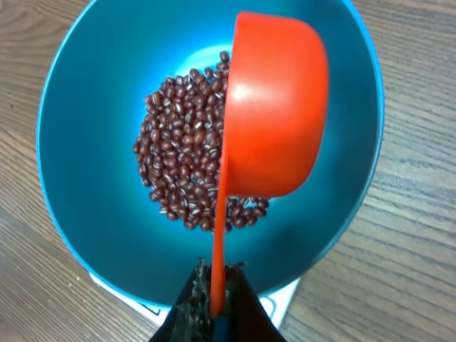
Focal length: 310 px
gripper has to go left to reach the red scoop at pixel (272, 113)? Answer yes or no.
no
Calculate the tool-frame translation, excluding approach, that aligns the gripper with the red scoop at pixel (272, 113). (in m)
The gripper should go 0.014 meters to the right and 0.048 meters up.
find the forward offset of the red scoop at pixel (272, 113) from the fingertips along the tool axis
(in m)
Roughly 0.018 meters ahead of the tips.
